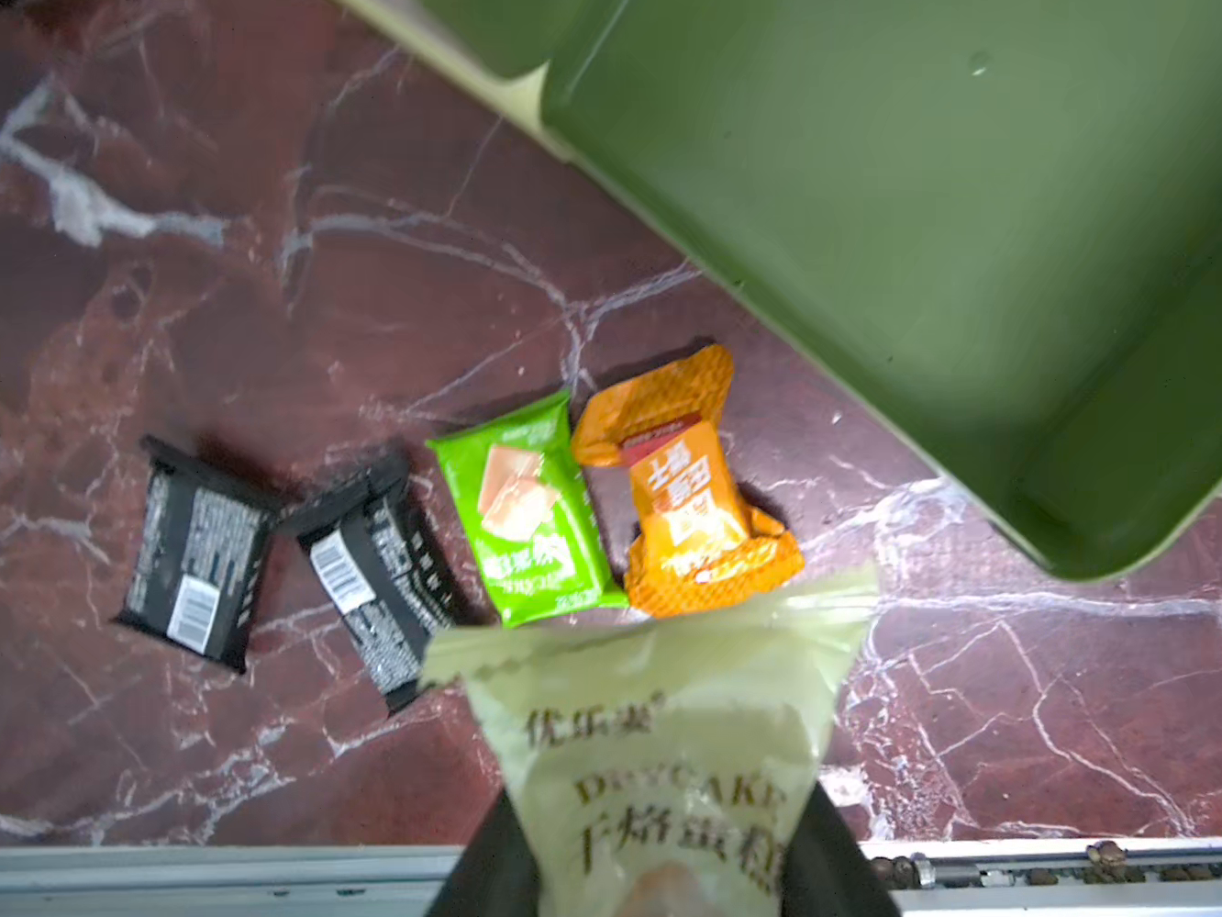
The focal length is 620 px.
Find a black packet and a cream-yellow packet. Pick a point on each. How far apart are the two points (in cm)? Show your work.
Black packet: at (208, 514), depth ≈ 22.4 cm
Cream-yellow packet: at (654, 732), depth ≈ 7.1 cm
Gap in the image plane ≈ 16.3 cm
Depth gap = 22.4 − 7.1 = 15.3 cm
Distance = √(gap in the image plane² + depth gap²) = √(16.3² + 15.3²) = 22.4 cm
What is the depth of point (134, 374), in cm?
23.2
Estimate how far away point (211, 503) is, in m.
0.222
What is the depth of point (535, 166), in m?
0.209
